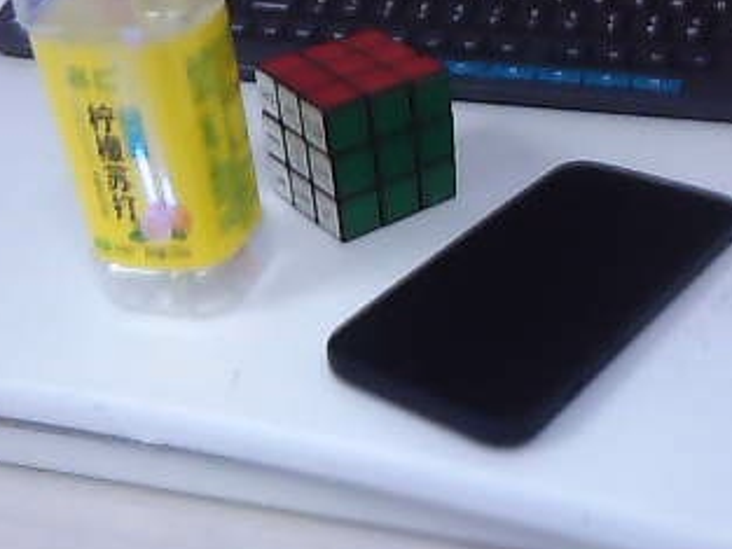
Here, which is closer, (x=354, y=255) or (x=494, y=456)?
(x=494, y=456)

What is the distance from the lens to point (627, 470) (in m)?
0.308

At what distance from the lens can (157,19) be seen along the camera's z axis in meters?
0.341

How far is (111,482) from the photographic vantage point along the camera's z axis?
0.409 m

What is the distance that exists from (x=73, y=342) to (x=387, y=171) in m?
0.137

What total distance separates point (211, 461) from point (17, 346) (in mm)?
86

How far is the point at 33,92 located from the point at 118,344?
0.256m

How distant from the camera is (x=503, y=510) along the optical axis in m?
0.313

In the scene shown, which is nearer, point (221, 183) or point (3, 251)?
point (221, 183)

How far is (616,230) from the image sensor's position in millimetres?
401

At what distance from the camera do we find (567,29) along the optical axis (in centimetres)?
52.9

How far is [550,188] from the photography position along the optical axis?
43.3 centimetres

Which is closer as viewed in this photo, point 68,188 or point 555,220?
point 555,220

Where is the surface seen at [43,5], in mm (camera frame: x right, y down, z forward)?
(-100, -83, 341)

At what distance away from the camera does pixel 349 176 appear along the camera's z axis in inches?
16.43

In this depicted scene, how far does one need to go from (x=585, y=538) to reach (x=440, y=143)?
188mm

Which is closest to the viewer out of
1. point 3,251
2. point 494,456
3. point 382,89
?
point 494,456

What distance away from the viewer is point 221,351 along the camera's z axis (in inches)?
14.87

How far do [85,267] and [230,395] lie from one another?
11.2 centimetres

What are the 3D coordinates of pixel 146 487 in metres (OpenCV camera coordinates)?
(-0.084, 0.082, 0.405)

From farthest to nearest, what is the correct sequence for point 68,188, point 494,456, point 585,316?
point 68,188
point 585,316
point 494,456

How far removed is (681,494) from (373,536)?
11.9cm

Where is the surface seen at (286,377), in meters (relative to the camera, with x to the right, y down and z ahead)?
(-0.027, 0.035, 0.362)
